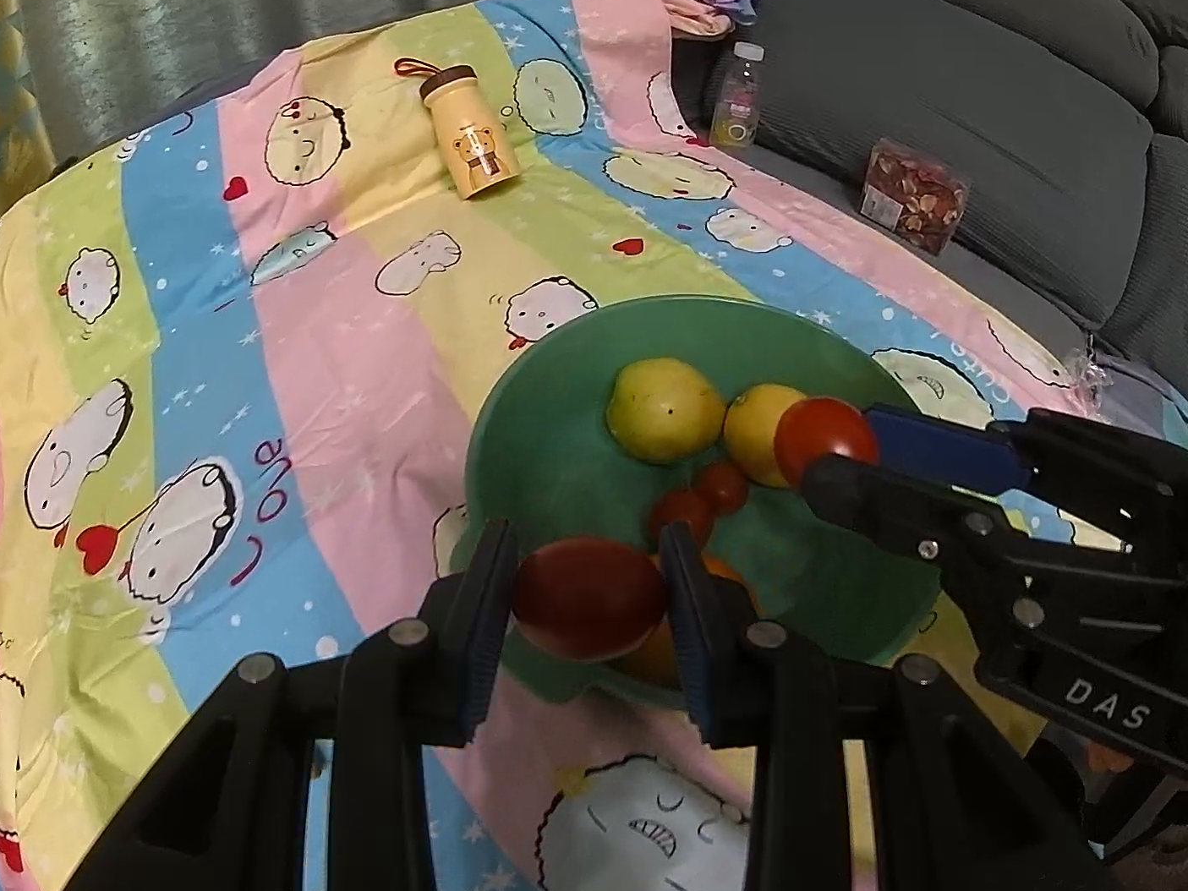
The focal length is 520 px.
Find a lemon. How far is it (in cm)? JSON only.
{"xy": [754, 428], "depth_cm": 25.2}
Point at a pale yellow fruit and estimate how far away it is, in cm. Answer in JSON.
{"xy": [665, 411], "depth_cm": 25.1}
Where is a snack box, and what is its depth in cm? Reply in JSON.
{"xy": [915, 195], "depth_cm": 47.5}
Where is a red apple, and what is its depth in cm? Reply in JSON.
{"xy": [589, 597], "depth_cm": 9.8}
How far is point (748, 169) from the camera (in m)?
0.61
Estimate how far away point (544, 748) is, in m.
0.17
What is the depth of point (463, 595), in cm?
8.8
